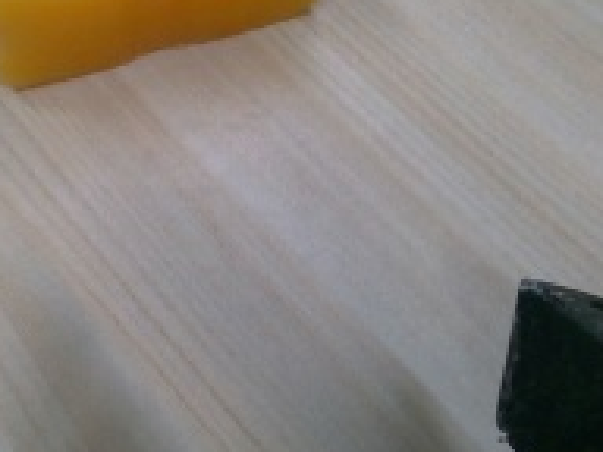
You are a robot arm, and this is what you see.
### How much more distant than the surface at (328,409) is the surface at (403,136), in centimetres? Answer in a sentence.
From the viewpoint, the surface at (403,136) is farther than the surface at (328,409) by approximately 2.4 cm.

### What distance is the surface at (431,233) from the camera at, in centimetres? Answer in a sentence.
The surface at (431,233) is at a depth of 14.0 cm.

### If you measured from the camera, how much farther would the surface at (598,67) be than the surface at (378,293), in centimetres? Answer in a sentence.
The depth gap between the surface at (378,293) and the farther surface at (598,67) is 2.8 cm.

